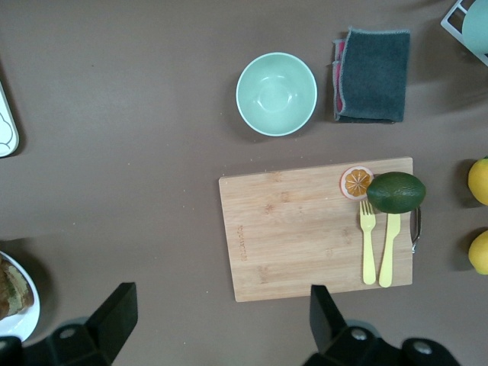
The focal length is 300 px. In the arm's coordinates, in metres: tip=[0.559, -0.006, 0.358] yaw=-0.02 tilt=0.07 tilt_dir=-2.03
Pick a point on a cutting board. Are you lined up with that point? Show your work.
Cutting board: pixel (293, 232)
Where the gripper would land: (243, 183)
Offset right in the picture ≈ 0.087 m
Offset up in the picture ≈ -0.090 m
Picture right, in the arm's axes = (cos(yaw), sin(yaw)) = (cos(-0.02), sin(-0.02)) = (1.000, -0.020)
Picture up, in the arm's axes = (-sin(yaw), cos(yaw)) = (0.020, 1.000)
Move = offset right · picture right + offset up · picture up = 0.087 · (1.000, -0.020) + (-0.090) · (0.020, 1.000) = (0.085, -0.092) m
New position = tip + move = (0.559, -0.006) + (0.085, -0.092) = (0.644, -0.098) m
Length of the move = √(0.085² + (-0.092)²) = 0.125 m
Lined up (within 0.02 m)? 0.125 ≥ 0.02, so no
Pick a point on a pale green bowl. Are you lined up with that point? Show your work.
Pale green bowl: pixel (277, 85)
Where the gripper would land: (243, 183)
Offset right in the picture ≈ 0.057 m
Offset up in the picture ≈ 0.158 m
Picture right, in the arm's axes = (cos(yaw), sin(yaw)) = (cos(-0.02), sin(-0.02)) = (1.000, -0.020)
Picture up, in the arm's axes = (-sin(yaw), cos(yaw)) = (0.020, 1.000)
Move = offset right · picture right + offset up · picture up = 0.057 · (1.000, -0.020) + 0.158 · (0.020, 1.000) = (0.060, 0.157) m
New position = tip + move = (0.559, -0.006) + (0.060, 0.157) = (0.619, 0.151) m
Length of the move = √(0.060² + 0.157²) = 0.168 m
Lined up (within 0.02 m)? 0.168 ≥ 0.02, so no
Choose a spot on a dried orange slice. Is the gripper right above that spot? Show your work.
Dried orange slice: pixel (356, 178)
Where the gripper would land: (243, 183)
Offset right in the picture ≈ 0.189 m
Offset up in the picture ≈ 0.007 m
Picture right, in the arm's axes = (cos(yaw), sin(yaw)) = (cos(-0.02), sin(-0.02)) = (1.000, -0.020)
Picture up, in the arm's axes = (-sin(yaw), cos(yaw)) = (0.020, 1.000)
Move = offset right · picture right + offset up · picture up = 0.189 · (1.000, -0.020) + 0.007 · (0.020, 1.000) = (0.189, 0.003) m
New position = tip + move = (0.559, -0.006) + (0.189, 0.003) = (0.748, -0.003) m
Length of the move = √(0.189² + 0.003²) = 0.189 m
Lined up (within 0.02 m)? 0.189 ≥ 0.02, so no
